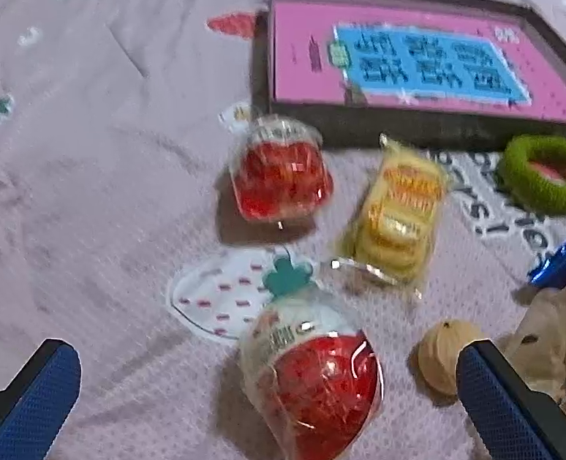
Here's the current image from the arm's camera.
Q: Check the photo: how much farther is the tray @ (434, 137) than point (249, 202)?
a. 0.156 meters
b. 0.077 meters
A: b.
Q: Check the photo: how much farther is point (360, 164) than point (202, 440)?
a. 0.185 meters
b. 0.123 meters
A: b.
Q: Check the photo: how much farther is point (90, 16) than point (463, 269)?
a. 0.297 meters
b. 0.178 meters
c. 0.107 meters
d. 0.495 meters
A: b.
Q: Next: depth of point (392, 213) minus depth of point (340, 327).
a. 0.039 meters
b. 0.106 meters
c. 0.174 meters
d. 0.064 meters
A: d.
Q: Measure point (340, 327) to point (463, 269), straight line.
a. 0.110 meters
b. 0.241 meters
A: a.
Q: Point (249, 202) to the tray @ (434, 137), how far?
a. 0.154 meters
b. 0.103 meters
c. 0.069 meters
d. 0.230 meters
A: a.
